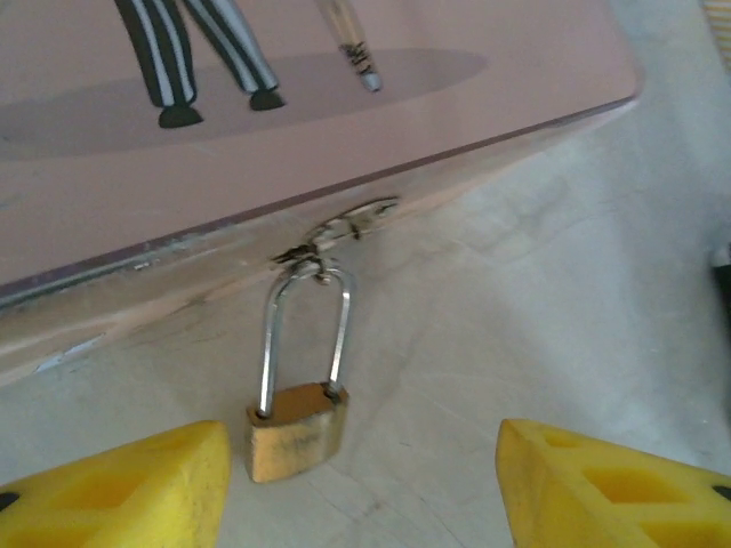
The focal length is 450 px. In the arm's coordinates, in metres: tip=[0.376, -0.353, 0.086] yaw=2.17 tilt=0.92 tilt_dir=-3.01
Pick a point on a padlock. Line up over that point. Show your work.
Padlock: pixel (298, 428)
Where the gripper would land: (291, 442)
Gap right in the picture ≈ 0.002 m
Gap up in the picture ≈ 0.003 m
Picture right, in the arm's axes = (cos(yaw), sin(yaw)) = (cos(2.17), sin(2.17)) = (-0.564, 0.826)
Picture up, in the arm's axes = (-sin(yaw), cos(yaw)) = (-0.826, -0.564)
Move = gap right × picture right + gap up × picture up = 0.002 × (-0.564, 0.826) + 0.003 × (-0.826, -0.564) = (-0.004, 0.000) m
New position = tip + move = (0.376, -0.353) + (-0.004, 0.000) = (0.372, -0.353) m
Length of the move = √((-0.004)² + 0.000²) = 0.004 m
Lined up before moving (within 0.02 m)? 0.004 < 0.02, so yes
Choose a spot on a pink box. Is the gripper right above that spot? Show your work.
Pink box: pixel (343, 137)
Where the gripper would land: (291, 442)
Gap right in the picture ≈ -0.018 m (as if seen from straight overhead; perspective puts the point's pixel right of the landing spot)
Gap up in the picture ≈ 0.052 m
Picture right, in the arm's axes = (cos(yaw), sin(yaw)) = (cos(2.17), sin(2.17)) = (-0.564, 0.826)
Picture up, in the arm's axes = (-sin(yaw), cos(yaw)) = (-0.826, -0.564)
Move = gap right × picture right + gap up × picture up = -0.018 × (-0.564, 0.826) + 0.052 × (-0.826, -0.564) = (-0.033, -0.044) m
New position = tip + move = (0.376, -0.353) + (-0.033, -0.044) = (0.343, -0.397) m
Length of the move = √((-0.033)² + (-0.044)²) = 0.055 m
Lined up (within 0.02 m)? 0.055 ≥ 0.02, so no
